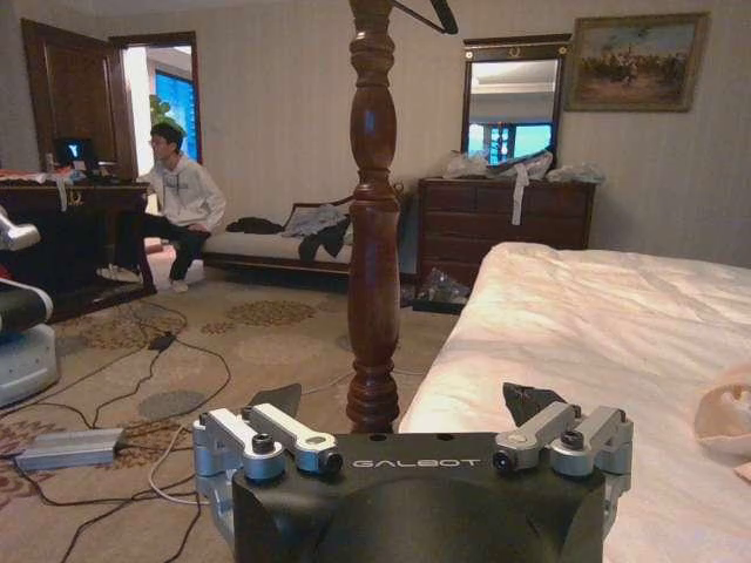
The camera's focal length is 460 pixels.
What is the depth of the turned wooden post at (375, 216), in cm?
83.2
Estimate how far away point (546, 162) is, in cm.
315.9
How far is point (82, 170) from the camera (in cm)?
291.3
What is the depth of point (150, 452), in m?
1.490
